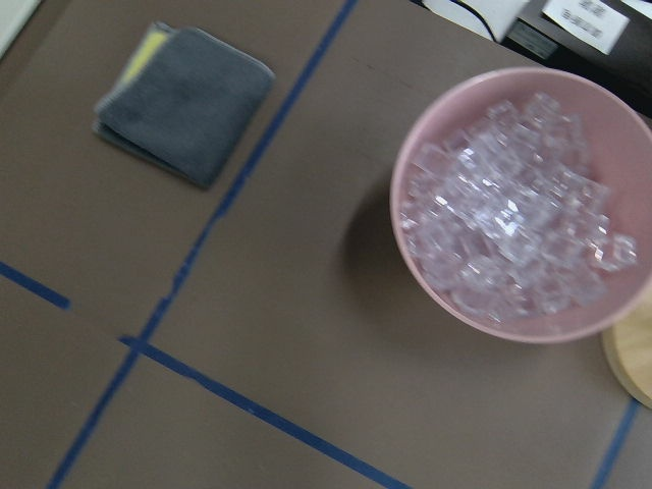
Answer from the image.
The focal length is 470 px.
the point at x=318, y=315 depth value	0.410m
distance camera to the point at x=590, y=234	0.361m
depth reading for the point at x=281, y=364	0.404m
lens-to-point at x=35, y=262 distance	0.415m
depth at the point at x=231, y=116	0.425m
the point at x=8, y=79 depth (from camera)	0.439m
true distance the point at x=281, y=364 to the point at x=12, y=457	0.236m
